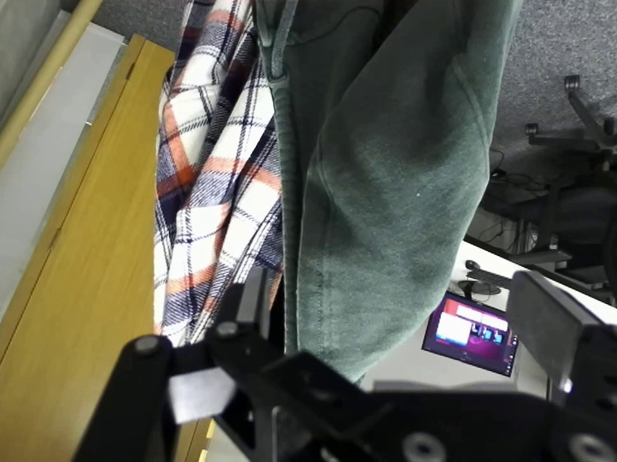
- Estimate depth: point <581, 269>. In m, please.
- 2.36 m.
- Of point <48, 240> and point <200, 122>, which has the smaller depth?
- Point <200, 122>.
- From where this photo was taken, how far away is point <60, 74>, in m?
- 2.23 m.
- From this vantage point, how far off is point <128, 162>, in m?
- 2.23 m.
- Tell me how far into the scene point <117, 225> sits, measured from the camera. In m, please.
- 2.16 m.
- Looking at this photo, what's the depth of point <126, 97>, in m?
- 2.29 m.
